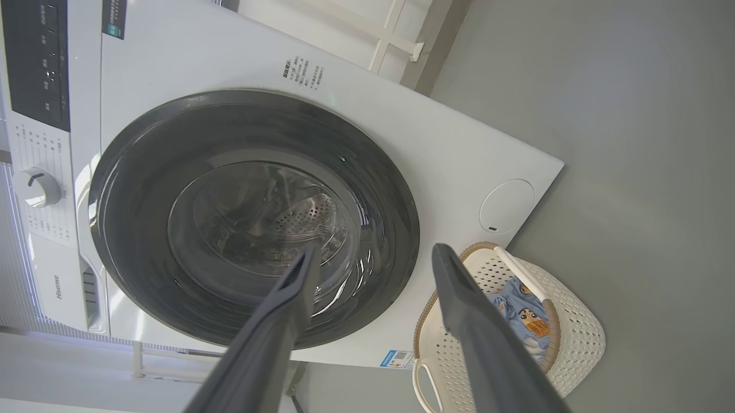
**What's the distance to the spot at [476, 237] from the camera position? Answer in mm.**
505 mm

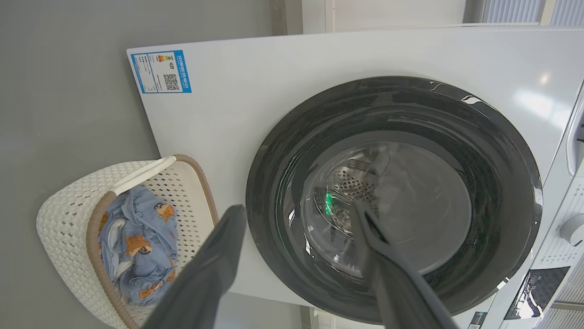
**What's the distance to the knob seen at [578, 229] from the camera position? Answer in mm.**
350 mm

